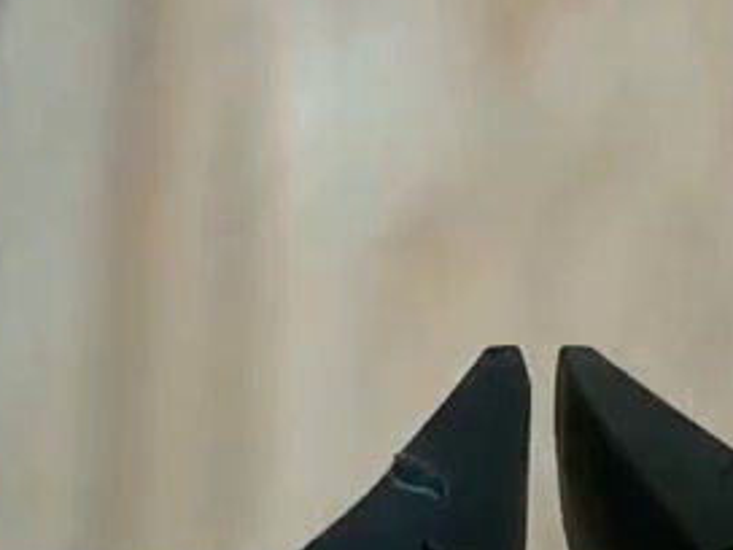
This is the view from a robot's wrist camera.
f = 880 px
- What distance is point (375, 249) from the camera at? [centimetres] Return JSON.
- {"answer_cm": 40.5}
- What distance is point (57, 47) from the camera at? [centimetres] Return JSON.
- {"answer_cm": 46.0}
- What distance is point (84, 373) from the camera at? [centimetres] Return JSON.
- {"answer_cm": 38.2}
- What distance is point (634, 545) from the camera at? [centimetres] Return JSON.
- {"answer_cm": 7.2}
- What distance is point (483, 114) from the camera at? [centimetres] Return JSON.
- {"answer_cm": 43.9}
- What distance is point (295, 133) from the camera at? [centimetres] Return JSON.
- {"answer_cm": 43.5}
